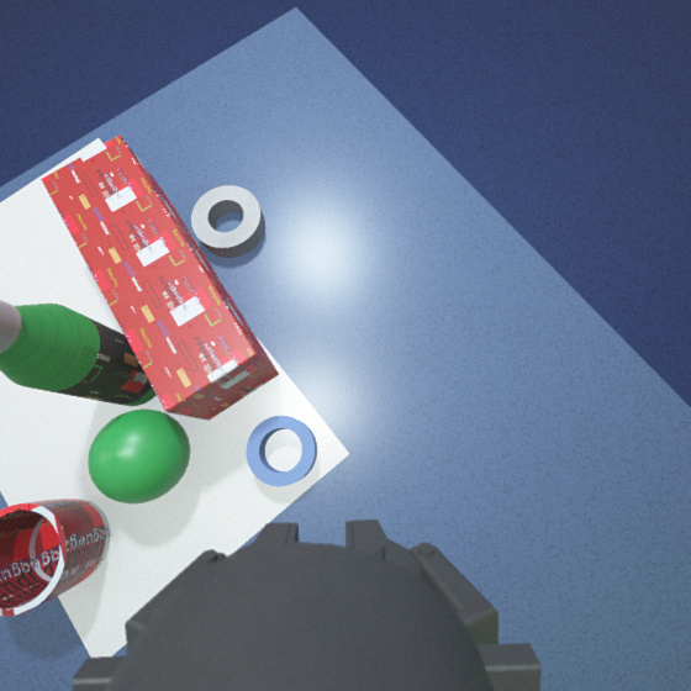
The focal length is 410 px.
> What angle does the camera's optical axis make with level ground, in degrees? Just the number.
75
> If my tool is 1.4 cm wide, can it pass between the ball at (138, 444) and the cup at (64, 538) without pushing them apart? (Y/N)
Y
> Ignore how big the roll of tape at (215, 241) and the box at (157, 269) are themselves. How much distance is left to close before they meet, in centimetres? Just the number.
0.4
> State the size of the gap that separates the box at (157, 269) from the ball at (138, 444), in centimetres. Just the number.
1.1
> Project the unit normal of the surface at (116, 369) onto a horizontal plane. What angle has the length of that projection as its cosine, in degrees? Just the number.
0
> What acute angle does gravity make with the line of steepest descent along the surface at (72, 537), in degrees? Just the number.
0
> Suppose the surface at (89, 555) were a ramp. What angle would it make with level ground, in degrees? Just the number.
87
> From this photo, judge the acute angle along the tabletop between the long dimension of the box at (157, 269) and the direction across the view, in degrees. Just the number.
56
